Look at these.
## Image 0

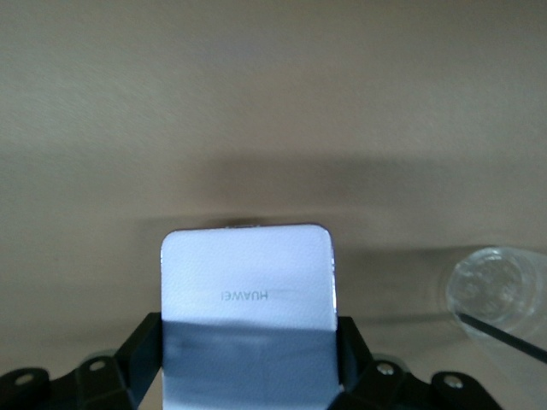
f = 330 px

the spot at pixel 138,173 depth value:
18.4 centimetres.
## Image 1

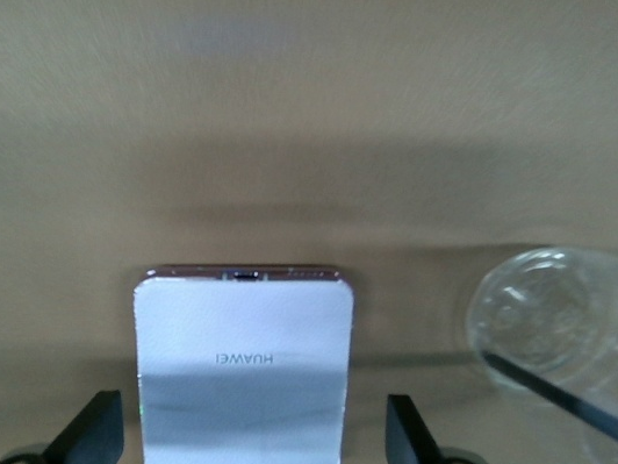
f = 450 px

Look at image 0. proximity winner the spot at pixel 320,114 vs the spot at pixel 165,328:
The spot at pixel 165,328.
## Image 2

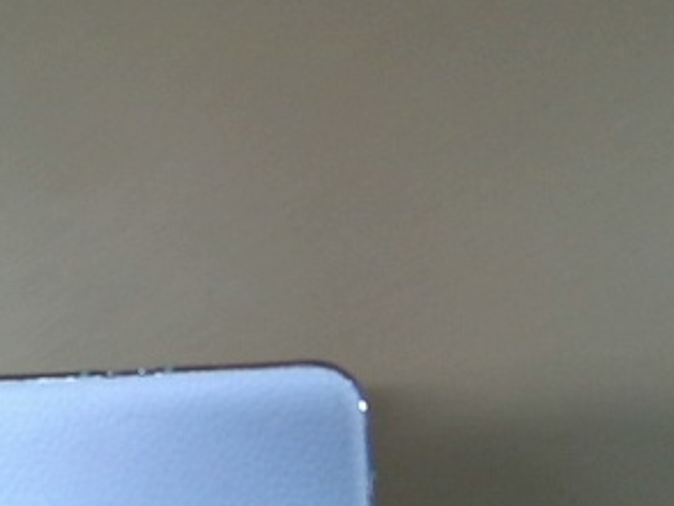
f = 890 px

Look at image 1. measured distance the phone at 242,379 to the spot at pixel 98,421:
5.0 centimetres.
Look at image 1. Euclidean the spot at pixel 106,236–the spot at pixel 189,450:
8.5 centimetres.
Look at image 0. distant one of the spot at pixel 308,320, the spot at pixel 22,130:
The spot at pixel 22,130.
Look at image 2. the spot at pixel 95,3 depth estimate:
21.2 centimetres.
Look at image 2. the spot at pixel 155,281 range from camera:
20.2 centimetres.
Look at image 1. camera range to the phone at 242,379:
16.0 centimetres.
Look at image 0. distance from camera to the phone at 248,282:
14.0 centimetres.
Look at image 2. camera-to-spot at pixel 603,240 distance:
21.4 centimetres.
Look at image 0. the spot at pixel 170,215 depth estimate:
18.9 centimetres.
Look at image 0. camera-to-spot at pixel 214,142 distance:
18.6 centimetres.
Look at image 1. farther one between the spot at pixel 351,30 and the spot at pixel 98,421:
The spot at pixel 351,30.
